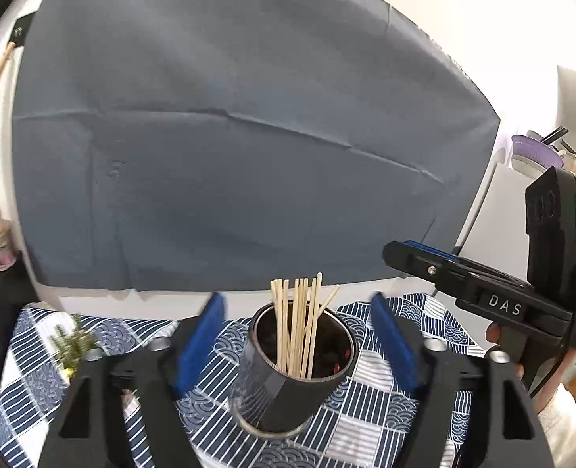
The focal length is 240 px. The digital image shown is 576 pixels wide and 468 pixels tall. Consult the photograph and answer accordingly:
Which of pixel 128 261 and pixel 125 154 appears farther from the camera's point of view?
pixel 128 261

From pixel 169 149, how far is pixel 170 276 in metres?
0.216

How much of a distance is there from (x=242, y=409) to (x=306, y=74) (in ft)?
1.473

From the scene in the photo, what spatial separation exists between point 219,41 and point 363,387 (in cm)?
55.0

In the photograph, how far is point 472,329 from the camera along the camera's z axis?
64.9 centimetres

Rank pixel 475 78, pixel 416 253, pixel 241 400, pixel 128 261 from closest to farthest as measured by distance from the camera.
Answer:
pixel 416 253 < pixel 241 400 < pixel 128 261 < pixel 475 78

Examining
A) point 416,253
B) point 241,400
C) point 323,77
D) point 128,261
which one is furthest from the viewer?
point 128,261

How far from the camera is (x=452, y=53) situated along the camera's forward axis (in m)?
0.343

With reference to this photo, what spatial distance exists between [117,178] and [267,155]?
0.223 m

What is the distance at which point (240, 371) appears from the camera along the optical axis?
22.6 cm

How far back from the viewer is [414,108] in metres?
0.387

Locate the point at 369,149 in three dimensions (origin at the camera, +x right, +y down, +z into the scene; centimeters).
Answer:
(14.3, -15.0, 39.8)

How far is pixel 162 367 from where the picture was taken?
2.88 inches

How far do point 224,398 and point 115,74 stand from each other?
45.0 centimetres

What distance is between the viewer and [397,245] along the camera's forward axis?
0.154m

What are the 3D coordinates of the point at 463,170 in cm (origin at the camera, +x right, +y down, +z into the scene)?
(49.2, -17.8, 54.1)

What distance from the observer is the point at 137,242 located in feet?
1.093

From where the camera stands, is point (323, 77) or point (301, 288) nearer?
point (301, 288)

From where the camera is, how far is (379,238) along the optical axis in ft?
1.738

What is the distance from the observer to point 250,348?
19.2 centimetres

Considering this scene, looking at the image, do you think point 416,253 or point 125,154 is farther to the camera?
point 125,154

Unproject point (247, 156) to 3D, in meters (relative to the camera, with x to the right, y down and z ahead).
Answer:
(-0.058, -0.109, 0.333)

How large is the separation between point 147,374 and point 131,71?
1.083 feet
